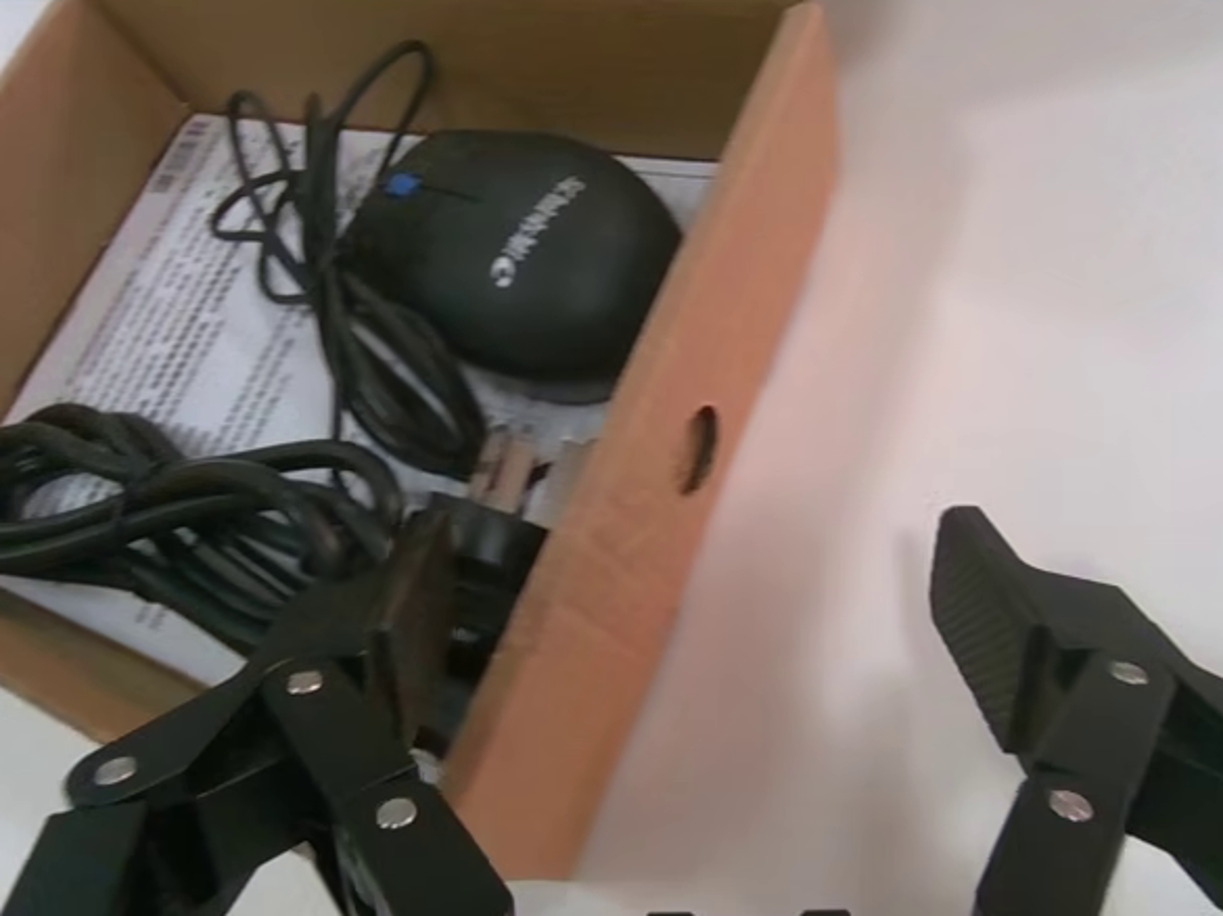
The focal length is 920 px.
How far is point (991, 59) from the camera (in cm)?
21.8
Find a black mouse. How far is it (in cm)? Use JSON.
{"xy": [513, 235], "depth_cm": 20.1}
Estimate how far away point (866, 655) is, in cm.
18.2
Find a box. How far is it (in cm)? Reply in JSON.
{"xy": [667, 74], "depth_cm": 21.5}
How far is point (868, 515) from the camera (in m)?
0.19
